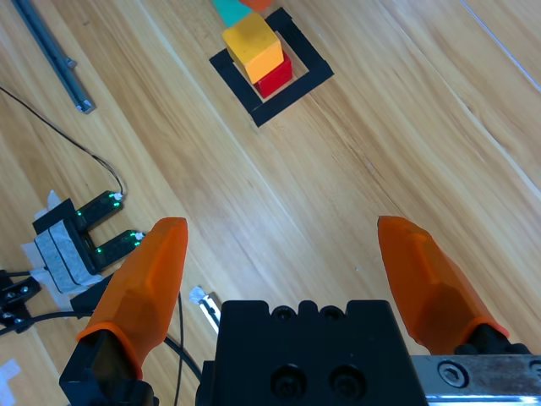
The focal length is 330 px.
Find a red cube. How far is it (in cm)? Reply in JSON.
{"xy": [275, 78], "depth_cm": 34.4}
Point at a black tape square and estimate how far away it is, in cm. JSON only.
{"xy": [306, 83], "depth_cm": 36.5}
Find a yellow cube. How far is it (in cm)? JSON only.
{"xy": [252, 43], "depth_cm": 29.9}
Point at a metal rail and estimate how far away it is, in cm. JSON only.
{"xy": [51, 55], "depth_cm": 38.9}
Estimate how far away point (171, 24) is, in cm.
39.1
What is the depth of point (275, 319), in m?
0.079
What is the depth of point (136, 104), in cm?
38.7
